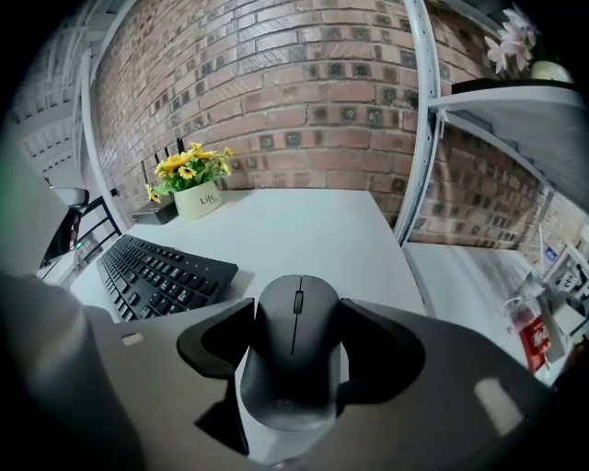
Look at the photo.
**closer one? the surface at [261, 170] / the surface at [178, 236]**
The surface at [178, 236]

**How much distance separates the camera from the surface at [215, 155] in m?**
0.303 meters

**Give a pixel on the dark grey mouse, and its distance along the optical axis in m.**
[294, 353], 0.063 meters

